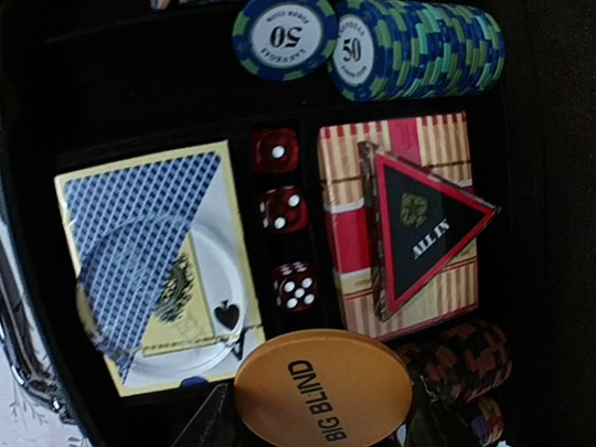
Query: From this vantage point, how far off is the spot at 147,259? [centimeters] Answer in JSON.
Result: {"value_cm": 12.1}
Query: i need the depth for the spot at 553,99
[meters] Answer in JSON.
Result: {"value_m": 0.124}
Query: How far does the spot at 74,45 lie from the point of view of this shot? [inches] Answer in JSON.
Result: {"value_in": 4.5}
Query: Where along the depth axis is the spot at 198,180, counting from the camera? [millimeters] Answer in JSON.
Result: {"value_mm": 125}
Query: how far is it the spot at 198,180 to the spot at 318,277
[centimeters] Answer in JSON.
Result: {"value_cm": 6.1}
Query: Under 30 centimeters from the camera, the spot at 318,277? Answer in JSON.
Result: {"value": true}
